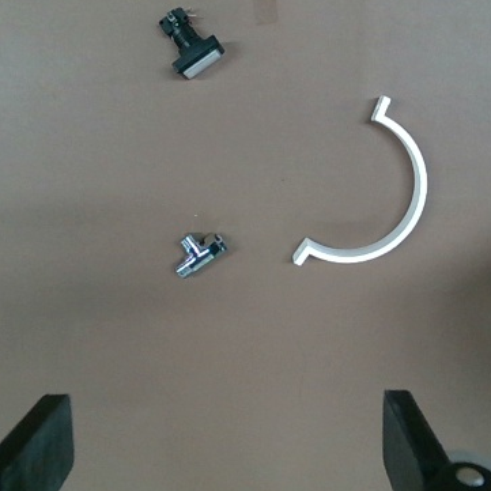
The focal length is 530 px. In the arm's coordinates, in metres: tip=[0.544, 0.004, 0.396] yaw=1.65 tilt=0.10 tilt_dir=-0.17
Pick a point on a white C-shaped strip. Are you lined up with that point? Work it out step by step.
White C-shaped strip: at (346, 256)
Spot straight below the gripper: (263, 194)
Error right in the image ≈ 0.086 m
Error up in the image ≈ -0.064 m
Image right, in the arm's axes = (cos(yaw), sin(yaw)) = (cos(1.65), sin(1.65)) = (-0.079, 0.997)
Image up, in the arm's axes = (-sin(yaw), cos(yaw)) = (-0.997, -0.079)
Move = error right × image right + error up × image up = 0.086 × (-0.079, 0.997) + (-0.064) × (-0.997, -0.079) = (0.057, 0.091) m
Goal = tip + move = (0.544, 0.004) + (0.057, 0.091) = (0.601, 0.095) m
Length of the move = √(0.057² + 0.091²) = 0.107 m
Lined up (within 0.02 m)? 0.107 ≥ 0.02, so no
